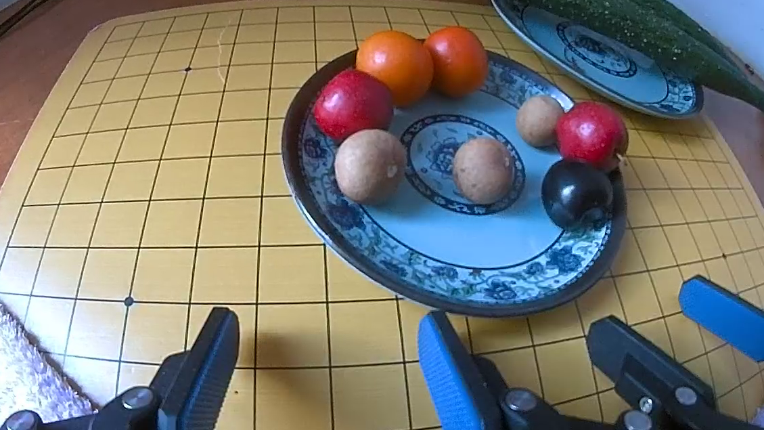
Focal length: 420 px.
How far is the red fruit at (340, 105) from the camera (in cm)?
16.1
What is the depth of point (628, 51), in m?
0.237
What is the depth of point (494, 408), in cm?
7.3
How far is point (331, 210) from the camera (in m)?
0.146
